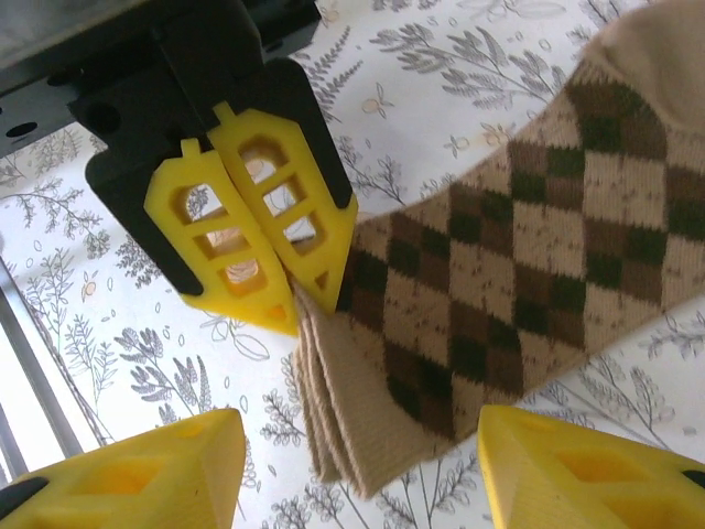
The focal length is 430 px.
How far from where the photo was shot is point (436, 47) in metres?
0.21

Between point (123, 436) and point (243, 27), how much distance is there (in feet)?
0.61

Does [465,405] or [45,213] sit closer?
[465,405]

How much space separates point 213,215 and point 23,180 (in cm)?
28.2

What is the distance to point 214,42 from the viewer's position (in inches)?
3.52

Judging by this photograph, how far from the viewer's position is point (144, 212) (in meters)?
0.10

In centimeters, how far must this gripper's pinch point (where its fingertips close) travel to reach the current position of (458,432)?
5.5

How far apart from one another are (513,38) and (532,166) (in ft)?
0.25

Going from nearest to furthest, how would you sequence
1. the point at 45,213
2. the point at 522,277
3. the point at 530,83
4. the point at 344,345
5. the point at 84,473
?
the point at 84,473 < the point at 344,345 < the point at 522,277 < the point at 530,83 < the point at 45,213

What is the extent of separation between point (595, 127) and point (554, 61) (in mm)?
50

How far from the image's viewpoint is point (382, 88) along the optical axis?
21.1 centimetres

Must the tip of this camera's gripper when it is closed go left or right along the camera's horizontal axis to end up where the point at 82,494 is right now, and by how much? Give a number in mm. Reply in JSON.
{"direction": "left", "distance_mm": 40}

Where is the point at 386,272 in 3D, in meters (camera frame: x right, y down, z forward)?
(0.011, 0.003, 0.159)

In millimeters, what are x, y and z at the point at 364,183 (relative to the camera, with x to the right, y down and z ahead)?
(4, -37, 196)

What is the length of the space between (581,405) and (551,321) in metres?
0.03

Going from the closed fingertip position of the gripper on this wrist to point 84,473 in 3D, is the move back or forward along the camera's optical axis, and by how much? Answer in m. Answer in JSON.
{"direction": "back", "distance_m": 0.028}

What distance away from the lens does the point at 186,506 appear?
0.07m

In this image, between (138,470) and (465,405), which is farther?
(465,405)

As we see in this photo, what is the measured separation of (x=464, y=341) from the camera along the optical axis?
143 mm

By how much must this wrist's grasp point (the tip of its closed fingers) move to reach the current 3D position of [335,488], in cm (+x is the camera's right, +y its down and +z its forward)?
(-0.9, 4.6, 6.2)

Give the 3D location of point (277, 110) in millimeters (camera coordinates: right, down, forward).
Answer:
(-18, -35, 99)

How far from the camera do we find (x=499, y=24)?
7.86 inches

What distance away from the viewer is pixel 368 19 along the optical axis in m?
0.23

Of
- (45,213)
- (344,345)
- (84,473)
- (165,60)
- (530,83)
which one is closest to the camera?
(84,473)

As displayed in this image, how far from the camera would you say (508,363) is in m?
0.14

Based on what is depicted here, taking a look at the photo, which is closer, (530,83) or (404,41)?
(530,83)

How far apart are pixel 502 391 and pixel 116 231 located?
22.1 cm
